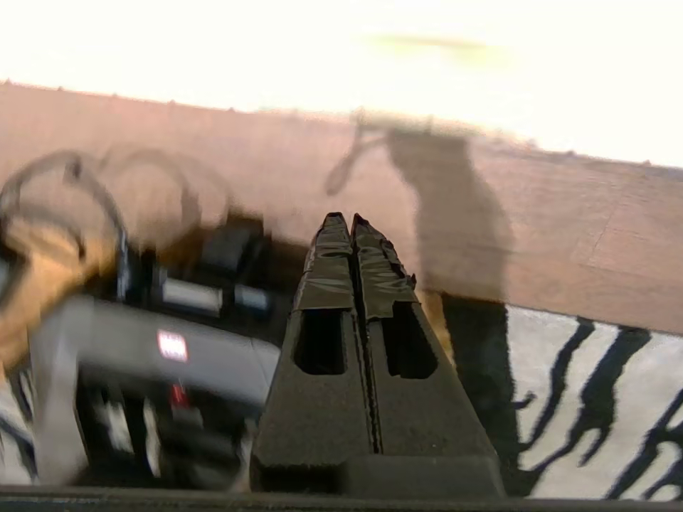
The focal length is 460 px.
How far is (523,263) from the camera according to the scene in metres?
0.639

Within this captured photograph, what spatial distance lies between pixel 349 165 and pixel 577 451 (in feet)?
2.001

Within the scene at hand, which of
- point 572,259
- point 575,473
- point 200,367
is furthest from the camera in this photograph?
point 575,473

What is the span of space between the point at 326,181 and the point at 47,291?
23.50 inches

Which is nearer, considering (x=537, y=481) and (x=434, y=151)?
(x=434, y=151)

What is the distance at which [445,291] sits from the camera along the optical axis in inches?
27.01

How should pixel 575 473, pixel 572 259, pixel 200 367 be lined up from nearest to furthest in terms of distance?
pixel 200 367, pixel 572 259, pixel 575 473

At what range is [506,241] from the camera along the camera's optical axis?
2.057ft

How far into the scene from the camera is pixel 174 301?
19.97 inches

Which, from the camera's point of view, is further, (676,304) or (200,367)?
(676,304)

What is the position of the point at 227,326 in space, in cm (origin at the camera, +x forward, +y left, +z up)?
(47.9, 12.1, -7.5)

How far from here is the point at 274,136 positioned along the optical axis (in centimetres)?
60.3

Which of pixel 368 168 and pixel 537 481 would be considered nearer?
pixel 368 168

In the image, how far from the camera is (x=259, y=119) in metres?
0.596

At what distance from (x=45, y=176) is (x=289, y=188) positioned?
1.337 ft

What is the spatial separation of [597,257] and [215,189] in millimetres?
526

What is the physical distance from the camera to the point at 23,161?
696 mm

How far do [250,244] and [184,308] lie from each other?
0.157 meters

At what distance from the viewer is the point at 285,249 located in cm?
69.0

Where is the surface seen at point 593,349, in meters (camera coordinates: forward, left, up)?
(0.687, -0.361, -0.135)

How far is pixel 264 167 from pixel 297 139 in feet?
0.211

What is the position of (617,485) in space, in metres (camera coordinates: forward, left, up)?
(0.803, -0.462, -0.386)

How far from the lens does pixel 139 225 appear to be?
72.3 cm
